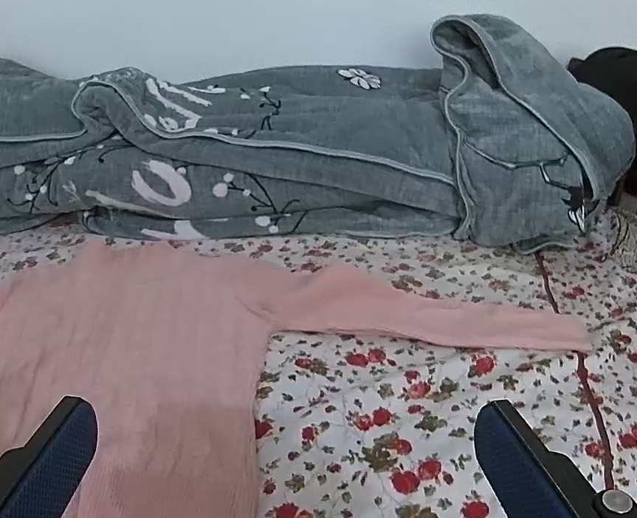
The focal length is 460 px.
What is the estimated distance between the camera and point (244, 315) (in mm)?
514

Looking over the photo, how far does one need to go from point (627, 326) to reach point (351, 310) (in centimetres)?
37.1

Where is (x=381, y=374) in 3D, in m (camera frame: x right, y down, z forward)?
(0.062, 0.112, 0.433)

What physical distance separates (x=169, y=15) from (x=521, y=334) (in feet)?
2.898

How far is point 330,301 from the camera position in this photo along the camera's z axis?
1.686ft

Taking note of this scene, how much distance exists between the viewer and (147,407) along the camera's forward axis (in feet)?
1.217

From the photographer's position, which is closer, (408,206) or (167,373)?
(167,373)

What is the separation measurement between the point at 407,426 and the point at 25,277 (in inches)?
21.64

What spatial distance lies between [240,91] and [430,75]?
1.287 feet

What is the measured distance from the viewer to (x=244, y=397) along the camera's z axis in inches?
15.43

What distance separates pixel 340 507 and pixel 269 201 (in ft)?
1.554

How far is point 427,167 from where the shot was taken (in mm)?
666

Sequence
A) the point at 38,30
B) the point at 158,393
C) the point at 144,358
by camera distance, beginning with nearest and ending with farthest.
the point at 158,393 → the point at 144,358 → the point at 38,30

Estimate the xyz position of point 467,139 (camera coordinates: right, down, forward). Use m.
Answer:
(0.228, -0.182, 0.653)

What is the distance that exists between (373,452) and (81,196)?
582mm

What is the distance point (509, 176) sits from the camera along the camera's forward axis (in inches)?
24.63

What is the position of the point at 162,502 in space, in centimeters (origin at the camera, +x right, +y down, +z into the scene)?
(-11.5, 18.2, 29.2)

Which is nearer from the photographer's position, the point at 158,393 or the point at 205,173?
the point at 158,393

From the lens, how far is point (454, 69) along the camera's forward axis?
2.310 ft

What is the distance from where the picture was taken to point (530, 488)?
8.0 centimetres

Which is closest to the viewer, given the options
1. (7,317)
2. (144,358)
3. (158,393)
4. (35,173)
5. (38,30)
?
(158,393)

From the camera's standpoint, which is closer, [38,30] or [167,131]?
[167,131]

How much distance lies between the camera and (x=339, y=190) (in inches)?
26.76
